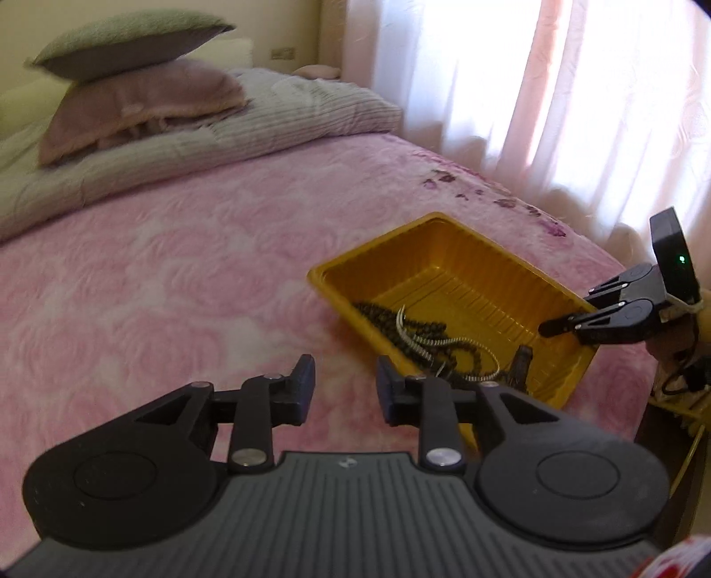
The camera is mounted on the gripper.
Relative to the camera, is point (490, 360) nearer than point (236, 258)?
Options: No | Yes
Yes
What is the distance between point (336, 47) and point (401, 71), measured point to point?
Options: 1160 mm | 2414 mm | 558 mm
558 mm
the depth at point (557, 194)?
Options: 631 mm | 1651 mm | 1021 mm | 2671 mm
1021 mm
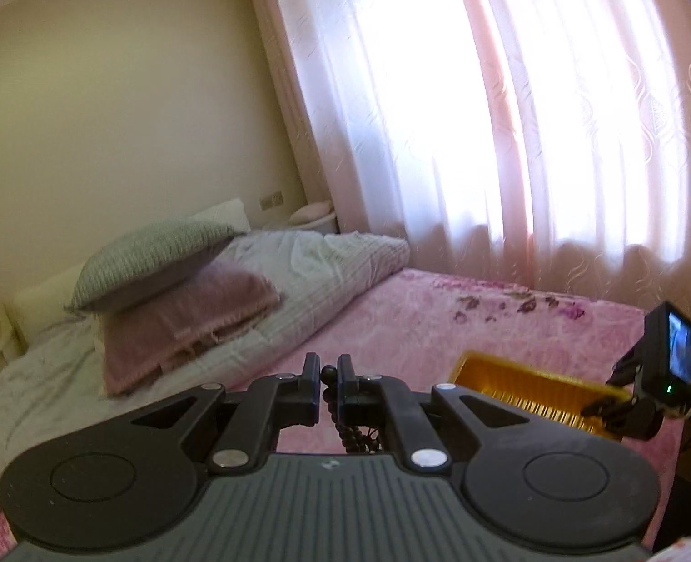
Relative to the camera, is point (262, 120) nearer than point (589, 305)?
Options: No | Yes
No
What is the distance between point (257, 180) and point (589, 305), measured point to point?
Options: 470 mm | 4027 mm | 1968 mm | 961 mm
1968 mm
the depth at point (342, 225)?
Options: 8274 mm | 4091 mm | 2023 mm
2023 mm
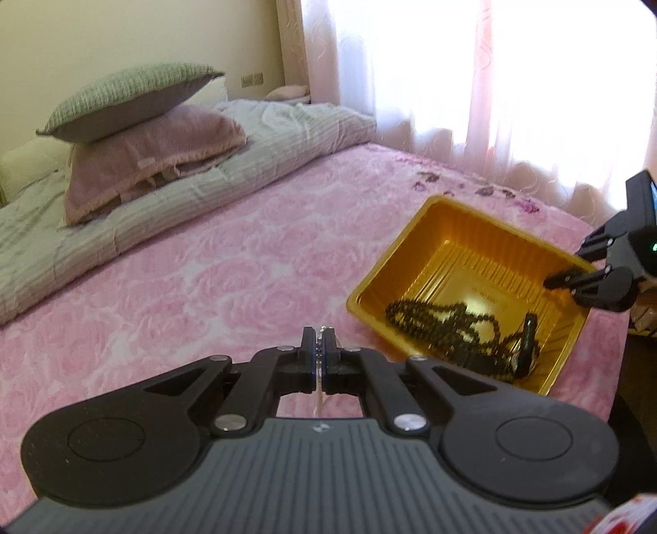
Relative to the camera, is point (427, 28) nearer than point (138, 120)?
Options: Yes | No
No
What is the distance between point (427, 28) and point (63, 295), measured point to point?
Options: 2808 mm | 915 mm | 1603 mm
1603 mm
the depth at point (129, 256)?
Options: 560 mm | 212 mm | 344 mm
560 mm
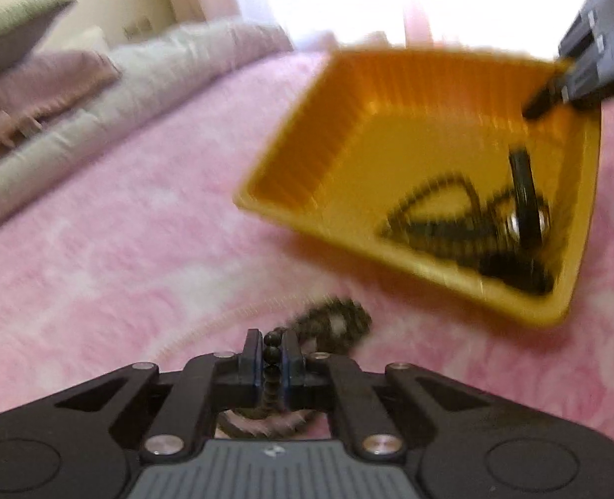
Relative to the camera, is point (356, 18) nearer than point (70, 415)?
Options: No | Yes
No
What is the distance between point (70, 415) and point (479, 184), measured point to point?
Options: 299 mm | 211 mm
299 mm
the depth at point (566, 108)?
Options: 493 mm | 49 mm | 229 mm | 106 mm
229 mm
